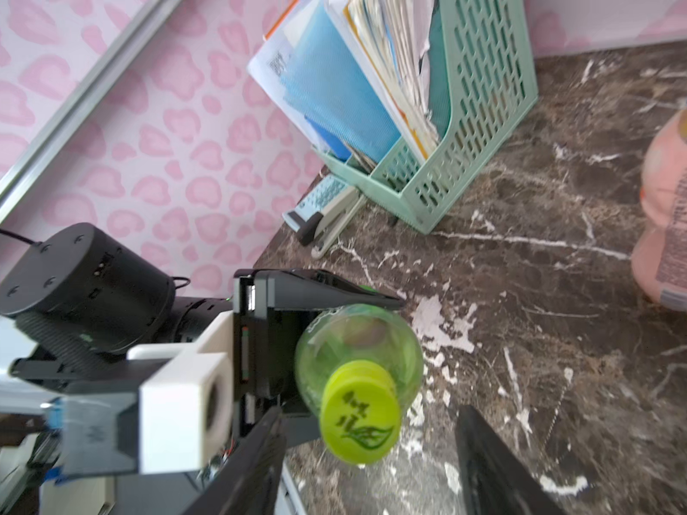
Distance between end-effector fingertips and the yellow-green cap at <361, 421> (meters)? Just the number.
0.007
